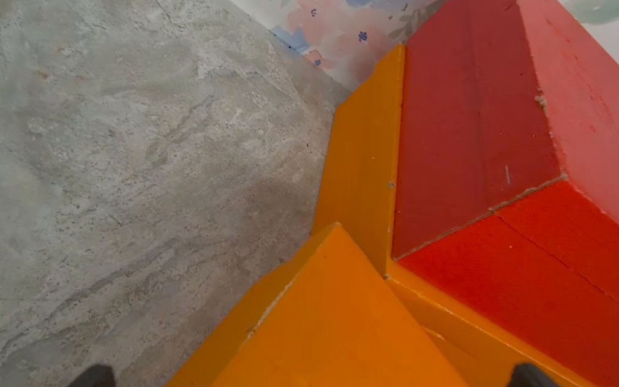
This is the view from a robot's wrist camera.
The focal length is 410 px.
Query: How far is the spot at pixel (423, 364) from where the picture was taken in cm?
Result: 25.8
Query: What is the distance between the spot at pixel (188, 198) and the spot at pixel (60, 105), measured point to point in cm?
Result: 11.7
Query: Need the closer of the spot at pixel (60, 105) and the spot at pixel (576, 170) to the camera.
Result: spot at pixel (576, 170)
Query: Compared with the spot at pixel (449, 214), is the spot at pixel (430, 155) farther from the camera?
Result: Yes
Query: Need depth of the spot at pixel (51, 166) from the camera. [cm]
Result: 29.2
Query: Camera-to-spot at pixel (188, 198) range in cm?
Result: 34.3
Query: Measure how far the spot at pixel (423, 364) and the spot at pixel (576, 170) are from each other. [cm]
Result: 13.5
